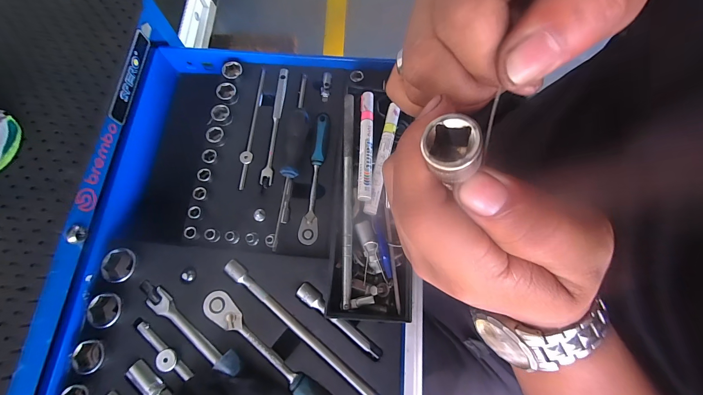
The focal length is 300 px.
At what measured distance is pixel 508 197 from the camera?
3.93 inches

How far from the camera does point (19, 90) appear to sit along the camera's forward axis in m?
0.353

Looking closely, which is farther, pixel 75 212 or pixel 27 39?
pixel 27 39

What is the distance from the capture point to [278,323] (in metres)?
0.360

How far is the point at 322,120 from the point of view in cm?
43.4

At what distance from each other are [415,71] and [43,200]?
40.6cm

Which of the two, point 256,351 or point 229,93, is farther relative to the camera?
point 229,93

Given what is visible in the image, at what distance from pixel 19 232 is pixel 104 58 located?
8.61 inches

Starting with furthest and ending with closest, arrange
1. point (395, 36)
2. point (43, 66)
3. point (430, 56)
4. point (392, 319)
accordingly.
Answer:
1. point (395, 36)
2. point (43, 66)
3. point (392, 319)
4. point (430, 56)

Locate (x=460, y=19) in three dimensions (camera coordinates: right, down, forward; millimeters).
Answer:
(36, -59, 98)

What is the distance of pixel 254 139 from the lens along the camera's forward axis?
427 mm

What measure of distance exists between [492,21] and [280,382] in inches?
14.96

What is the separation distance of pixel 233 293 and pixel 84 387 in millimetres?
182

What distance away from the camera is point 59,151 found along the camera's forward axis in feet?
1.088

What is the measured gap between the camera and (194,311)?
0.359 m

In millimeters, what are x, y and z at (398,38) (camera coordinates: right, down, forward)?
(361, -1228, 2304)

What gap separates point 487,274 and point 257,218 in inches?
13.02

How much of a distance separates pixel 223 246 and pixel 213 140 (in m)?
0.147

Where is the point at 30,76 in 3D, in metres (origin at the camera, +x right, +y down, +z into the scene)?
(-0.385, -0.145, 0.358)

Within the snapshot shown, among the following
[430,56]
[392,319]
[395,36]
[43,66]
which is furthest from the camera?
[395,36]

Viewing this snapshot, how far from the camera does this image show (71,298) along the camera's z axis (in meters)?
0.351

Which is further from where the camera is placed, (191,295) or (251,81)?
(251,81)

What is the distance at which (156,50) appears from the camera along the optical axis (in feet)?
1.478
